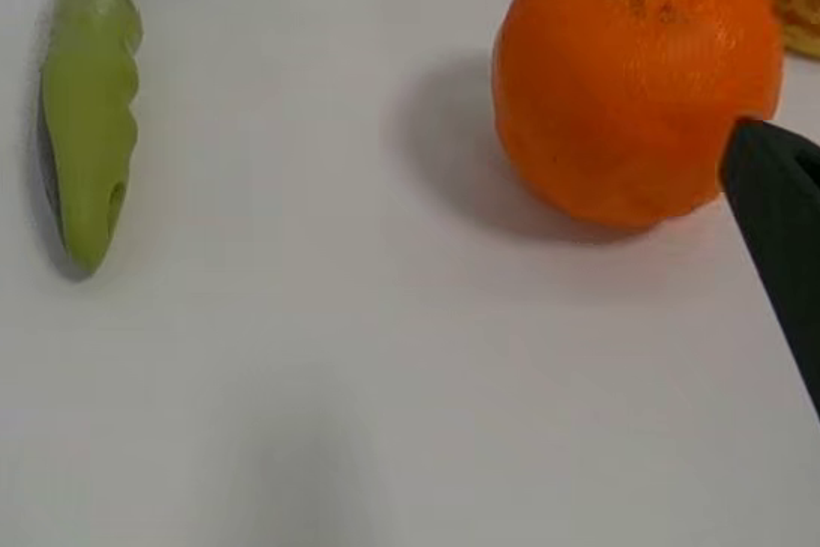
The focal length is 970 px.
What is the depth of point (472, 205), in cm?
28.7
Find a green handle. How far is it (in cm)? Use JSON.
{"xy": [92, 80], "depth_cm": 28.6}
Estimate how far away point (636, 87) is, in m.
0.226
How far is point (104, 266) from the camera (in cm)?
27.7
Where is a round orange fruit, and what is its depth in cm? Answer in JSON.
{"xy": [639, 39], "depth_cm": 22.7}
